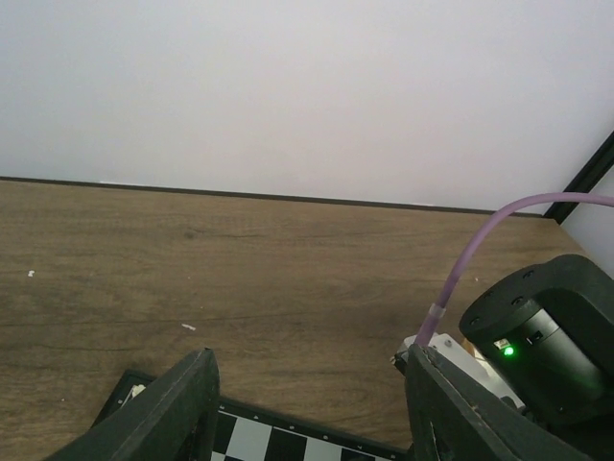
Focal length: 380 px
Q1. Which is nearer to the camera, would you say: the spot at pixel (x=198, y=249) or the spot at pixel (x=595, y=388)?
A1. spot at pixel (x=595, y=388)

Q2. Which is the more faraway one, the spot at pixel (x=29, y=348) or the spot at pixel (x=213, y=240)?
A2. spot at pixel (x=213, y=240)

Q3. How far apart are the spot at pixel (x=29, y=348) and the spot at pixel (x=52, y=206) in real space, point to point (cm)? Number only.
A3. 21.2

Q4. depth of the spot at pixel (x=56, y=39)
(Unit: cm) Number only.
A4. 43.2

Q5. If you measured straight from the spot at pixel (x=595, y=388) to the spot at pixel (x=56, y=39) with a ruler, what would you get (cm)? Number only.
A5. 58.1

